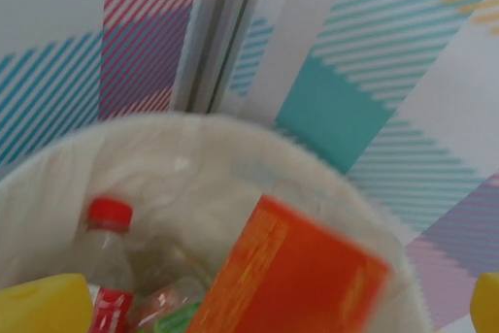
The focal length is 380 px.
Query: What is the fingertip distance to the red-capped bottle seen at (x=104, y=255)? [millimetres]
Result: 213 millimetres.
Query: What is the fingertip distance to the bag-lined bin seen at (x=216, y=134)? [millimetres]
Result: 206 millimetres.
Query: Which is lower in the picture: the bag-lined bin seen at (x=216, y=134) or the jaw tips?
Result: The jaw tips.
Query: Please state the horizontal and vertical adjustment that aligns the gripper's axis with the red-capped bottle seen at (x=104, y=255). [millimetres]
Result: Left: 121 millimetres, down: 109 millimetres.
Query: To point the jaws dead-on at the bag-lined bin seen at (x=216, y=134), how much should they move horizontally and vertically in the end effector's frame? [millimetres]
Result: Left: 47 millimetres, down: 43 millimetres.
